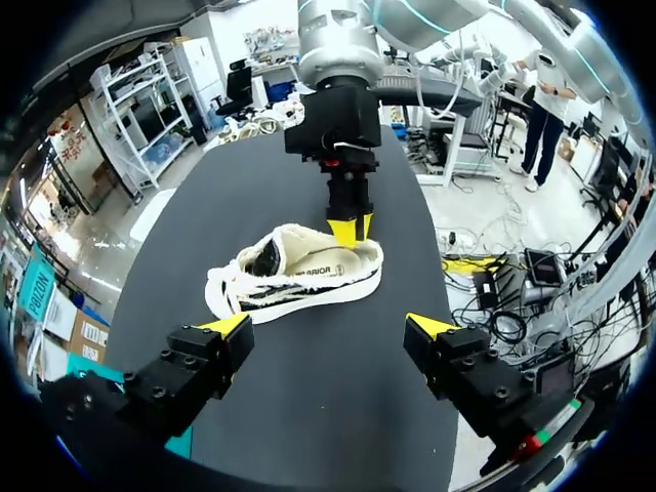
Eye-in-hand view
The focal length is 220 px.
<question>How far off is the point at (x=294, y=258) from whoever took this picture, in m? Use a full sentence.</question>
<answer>The estimated depth of the point at (x=294, y=258) from the camera is 0.277 m.</answer>
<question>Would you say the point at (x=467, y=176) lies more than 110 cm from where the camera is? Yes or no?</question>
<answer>Yes.</answer>
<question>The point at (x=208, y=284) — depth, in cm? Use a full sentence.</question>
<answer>The point at (x=208, y=284) appears at a camera distance of 27.1 cm.</answer>
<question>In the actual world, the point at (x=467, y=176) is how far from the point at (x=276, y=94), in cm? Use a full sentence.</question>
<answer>Measured point to point, the point at (x=467, y=176) and the point at (x=276, y=94) are 356.5 cm apart.</answer>
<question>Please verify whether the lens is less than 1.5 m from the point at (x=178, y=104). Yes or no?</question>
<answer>No.</answer>
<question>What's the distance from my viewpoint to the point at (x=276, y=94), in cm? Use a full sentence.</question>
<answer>Relative to the camera, the point at (x=276, y=94) sits at a depth of 329.8 cm.</answer>
